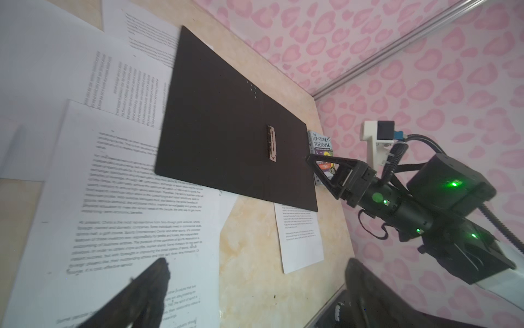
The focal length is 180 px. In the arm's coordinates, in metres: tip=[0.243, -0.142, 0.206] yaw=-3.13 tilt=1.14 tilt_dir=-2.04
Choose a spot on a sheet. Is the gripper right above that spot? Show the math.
Sheet: at (297, 221)
Where the gripper would land: (133, 268)
Offset right in the image: about 0.359 m
Offset up in the image: about 0.098 m
Image right, in the arm's axes = (cos(yaw), sin(yaw)) = (cos(-3.13), sin(-3.13)) = (-1.000, -0.012)
Image up, in the arm's axes = (-sin(yaw), cos(yaw)) = (0.012, -1.000)
Move = offset right * image right + offset up * image up = 0.359 * (-1.000, -0.012) + 0.098 * (0.012, -1.000) = (-0.358, -0.102) m
Target = tip + move = (0.243, -0.142) + (-0.358, -0.102) = (-0.115, -0.244) m
Distance to move = sqrt((-0.358)^2 + (-0.102)^2) = 0.372 m
Lined up (within 0.02 m)? 0.372 >= 0.02, so no
